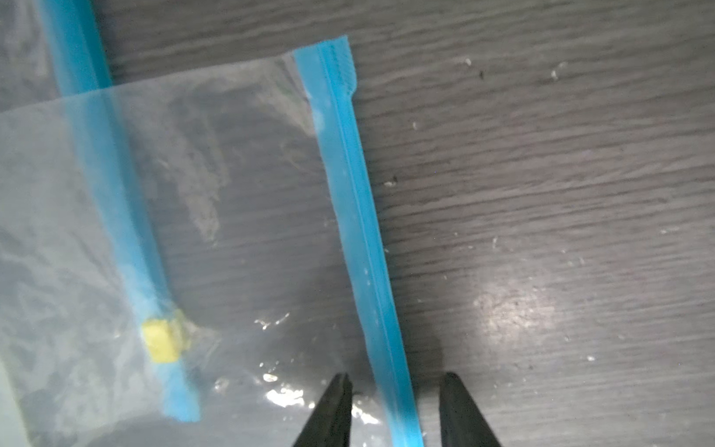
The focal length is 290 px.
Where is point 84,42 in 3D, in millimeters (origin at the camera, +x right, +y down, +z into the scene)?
(-69, -43, 84)

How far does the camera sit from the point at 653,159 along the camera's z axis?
7.1 cm

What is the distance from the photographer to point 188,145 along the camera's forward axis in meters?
0.09

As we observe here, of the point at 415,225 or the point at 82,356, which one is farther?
the point at 82,356

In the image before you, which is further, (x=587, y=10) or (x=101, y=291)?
(x=101, y=291)

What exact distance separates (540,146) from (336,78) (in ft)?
0.19

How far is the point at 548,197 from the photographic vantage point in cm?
7.7

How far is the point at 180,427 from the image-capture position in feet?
0.36

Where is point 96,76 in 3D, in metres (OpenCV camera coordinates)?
(-0.067, -0.036, 0.085)

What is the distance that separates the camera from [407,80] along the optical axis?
7.6cm

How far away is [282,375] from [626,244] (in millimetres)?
113

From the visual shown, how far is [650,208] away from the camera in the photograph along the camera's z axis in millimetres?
74

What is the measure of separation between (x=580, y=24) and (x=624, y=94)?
0.02 metres

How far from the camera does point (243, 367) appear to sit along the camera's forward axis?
0.331ft

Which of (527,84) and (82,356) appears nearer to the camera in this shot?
(527,84)

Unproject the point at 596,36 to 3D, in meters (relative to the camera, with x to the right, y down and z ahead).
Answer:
(0.060, -0.044, 0.067)

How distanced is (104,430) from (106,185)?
0.08 meters

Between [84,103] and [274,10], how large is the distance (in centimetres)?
5.6

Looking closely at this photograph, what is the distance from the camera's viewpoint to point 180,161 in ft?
0.29

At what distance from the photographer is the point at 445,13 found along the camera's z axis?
71 millimetres

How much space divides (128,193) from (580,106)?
12.6 centimetres
